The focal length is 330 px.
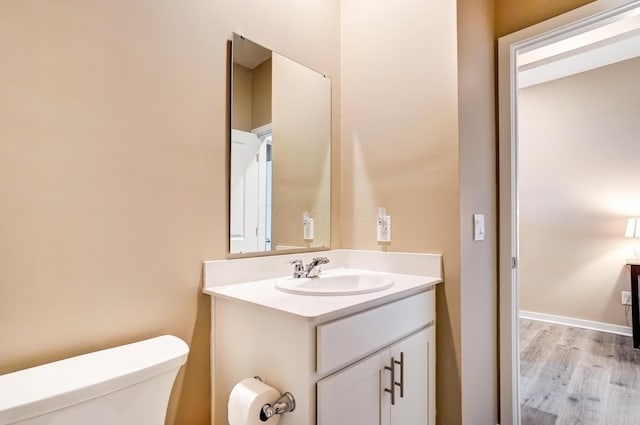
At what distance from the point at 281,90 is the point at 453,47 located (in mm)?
780

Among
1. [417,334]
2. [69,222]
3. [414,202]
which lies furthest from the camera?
[414,202]

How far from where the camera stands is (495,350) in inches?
67.6

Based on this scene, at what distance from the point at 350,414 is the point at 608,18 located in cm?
195

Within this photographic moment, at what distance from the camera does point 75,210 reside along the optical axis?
978 millimetres

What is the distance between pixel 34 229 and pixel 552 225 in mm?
4198

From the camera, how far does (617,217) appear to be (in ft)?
10.4

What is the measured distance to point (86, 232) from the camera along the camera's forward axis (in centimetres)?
100

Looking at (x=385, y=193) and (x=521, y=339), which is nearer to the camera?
(x=385, y=193)

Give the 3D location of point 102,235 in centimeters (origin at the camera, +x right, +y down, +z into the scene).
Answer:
(-67, 7, 102)

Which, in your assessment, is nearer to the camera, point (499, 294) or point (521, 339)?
point (499, 294)

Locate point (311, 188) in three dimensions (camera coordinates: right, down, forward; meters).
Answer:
(-0.04, -0.12, 1.73)

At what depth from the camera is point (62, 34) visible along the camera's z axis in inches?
37.9

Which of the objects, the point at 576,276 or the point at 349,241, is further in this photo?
the point at 576,276

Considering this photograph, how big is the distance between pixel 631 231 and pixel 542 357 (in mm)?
1461

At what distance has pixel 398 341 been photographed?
121 centimetres

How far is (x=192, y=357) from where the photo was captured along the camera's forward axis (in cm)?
123

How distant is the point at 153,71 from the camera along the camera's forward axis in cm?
114

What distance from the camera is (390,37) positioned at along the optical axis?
1653 mm

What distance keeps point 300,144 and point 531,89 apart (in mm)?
3358

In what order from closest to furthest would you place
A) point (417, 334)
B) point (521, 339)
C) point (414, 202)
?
1. point (417, 334)
2. point (414, 202)
3. point (521, 339)

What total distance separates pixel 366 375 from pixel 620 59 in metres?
3.92

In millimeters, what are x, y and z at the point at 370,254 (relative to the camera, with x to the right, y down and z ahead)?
(257, 214, 1706)
